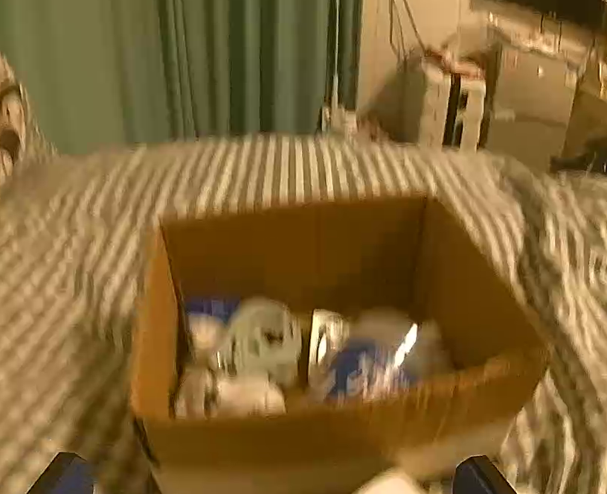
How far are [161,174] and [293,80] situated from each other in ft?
5.858

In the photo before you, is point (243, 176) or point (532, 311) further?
point (243, 176)

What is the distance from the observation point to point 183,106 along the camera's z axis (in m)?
2.196

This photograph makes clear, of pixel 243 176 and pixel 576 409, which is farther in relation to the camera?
pixel 243 176

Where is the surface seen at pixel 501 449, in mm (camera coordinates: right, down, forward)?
(139, 132, 271)

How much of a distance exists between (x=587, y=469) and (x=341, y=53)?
7.158 feet

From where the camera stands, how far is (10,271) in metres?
0.362

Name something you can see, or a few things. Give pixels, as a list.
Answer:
- cardboard box (335, 343)

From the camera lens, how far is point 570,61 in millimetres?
1655

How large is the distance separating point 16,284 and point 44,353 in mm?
90

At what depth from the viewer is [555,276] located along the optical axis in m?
0.392

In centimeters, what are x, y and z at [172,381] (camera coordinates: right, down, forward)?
(-8.3, 8.4, 27.4)

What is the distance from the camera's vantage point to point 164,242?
1.097 feet

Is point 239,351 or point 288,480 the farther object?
point 239,351

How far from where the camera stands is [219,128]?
2305 millimetres

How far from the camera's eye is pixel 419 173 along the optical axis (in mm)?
581

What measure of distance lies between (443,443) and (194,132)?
228.5 cm

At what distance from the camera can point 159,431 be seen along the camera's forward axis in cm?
18.0
